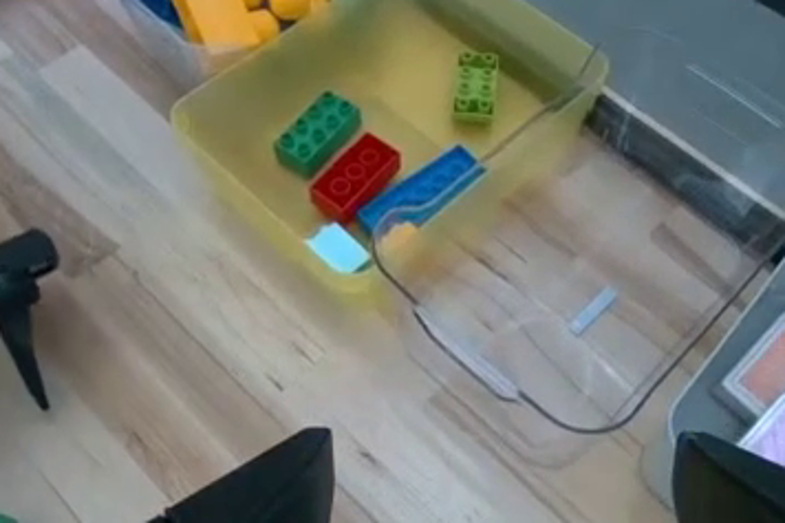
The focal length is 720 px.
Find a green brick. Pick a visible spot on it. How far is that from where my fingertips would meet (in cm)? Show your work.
Where the fingertips would meet: at (509, 457), depth: about 10.9 cm
Green brick: at (318, 133), depth: about 52.2 cm
Forward = object depth - fingertip depth = 52.2 - 10.9 = 41.3 cm
Right of the fingertips: about -9.9 cm
Down from the fingertips: about -16.6 cm
Distance = sqrt(forward^2 + right^2 + down^2) = sqrt(41.3^2 + (-9.9)^2 + (-16.6)^2) = 45.6 cm
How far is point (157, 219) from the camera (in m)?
0.51
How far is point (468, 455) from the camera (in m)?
0.45
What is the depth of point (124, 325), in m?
0.48
